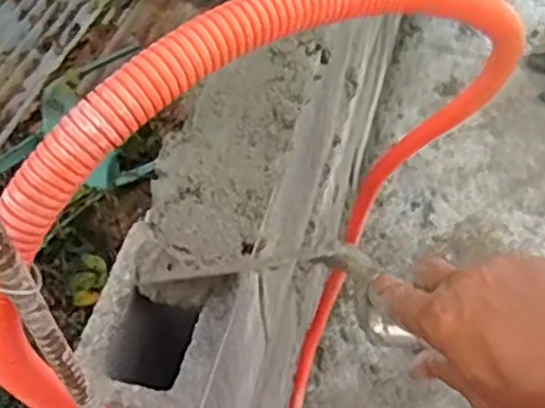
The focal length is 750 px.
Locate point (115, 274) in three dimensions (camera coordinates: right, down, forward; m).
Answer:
(-0.115, 0.052, 0.543)

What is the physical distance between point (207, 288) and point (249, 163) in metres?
0.119

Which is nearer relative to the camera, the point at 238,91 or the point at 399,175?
the point at 238,91

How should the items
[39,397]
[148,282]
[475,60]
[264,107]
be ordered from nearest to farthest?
[39,397] < [148,282] < [264,107] < [475,60]

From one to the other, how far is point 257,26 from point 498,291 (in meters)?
0.183

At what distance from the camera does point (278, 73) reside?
0.646 m

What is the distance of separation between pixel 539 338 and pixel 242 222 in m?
0.258

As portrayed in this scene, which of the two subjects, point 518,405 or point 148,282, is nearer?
point 518,405

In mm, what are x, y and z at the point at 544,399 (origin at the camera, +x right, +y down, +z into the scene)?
(129, 93, 355)

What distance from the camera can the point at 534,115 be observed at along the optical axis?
6.243ft

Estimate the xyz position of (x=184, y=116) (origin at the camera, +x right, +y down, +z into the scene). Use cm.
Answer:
(-7.3, -7.3, 62.2)

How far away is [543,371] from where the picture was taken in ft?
1.158

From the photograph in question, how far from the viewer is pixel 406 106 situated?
1888 millimetres

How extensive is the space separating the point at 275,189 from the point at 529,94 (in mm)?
1535

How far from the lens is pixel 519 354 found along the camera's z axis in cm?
35.9

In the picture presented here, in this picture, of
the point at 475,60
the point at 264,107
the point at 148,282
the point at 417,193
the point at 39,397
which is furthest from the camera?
the point at 475,60

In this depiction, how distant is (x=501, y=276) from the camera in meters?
0.387

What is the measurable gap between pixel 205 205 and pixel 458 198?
1252 millimetres

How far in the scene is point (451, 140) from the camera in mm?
1847

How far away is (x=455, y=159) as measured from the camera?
1800 millimetres

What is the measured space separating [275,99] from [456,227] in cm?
113.6

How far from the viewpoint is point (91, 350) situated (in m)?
0.506

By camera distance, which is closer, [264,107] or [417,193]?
[264,107]
